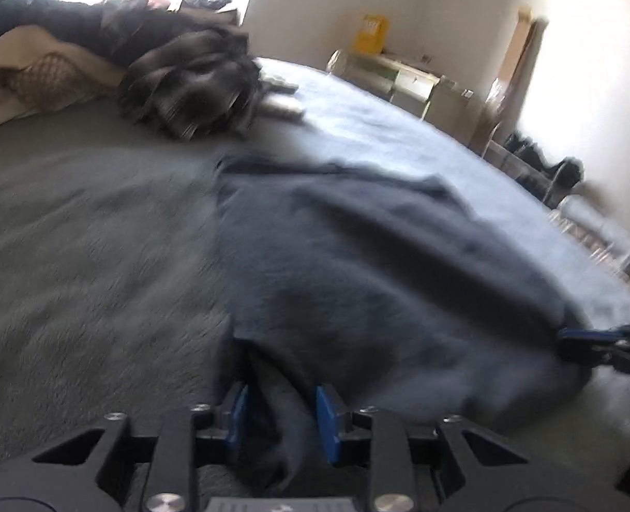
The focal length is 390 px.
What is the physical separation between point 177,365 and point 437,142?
2.972 ft

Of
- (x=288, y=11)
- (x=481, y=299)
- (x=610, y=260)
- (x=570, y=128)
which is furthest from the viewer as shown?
(x=288, y=11)

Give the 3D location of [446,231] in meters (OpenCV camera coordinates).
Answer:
(0.104, -0.021, 0.294)

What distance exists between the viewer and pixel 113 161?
1.038 feet

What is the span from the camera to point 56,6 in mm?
386

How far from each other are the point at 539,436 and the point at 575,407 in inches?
2.57

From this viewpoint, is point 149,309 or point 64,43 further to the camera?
point 64,43

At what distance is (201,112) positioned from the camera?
40.1 centimetres

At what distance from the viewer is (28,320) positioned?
0.482 feet

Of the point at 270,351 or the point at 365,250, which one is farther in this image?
the point at 365,250

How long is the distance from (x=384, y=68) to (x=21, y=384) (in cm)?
237.4

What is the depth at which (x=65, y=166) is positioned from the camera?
28.7cm

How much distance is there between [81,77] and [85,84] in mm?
16

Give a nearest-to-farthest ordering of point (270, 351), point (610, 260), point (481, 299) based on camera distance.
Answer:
point (270, 351), point (481, 299), point (610, 260)

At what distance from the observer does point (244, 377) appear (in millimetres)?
162

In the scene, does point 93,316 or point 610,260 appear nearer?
point 93,316

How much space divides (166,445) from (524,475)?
0.257 ft

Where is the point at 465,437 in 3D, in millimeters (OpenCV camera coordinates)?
(39, 44, 84)

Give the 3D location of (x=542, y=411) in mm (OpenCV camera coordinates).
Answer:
(155, 97, 211)

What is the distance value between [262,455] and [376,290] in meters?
0.11

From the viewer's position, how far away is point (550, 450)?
0.19m

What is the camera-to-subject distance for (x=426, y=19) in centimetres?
236.9

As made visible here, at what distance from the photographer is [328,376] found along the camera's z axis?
165 mm
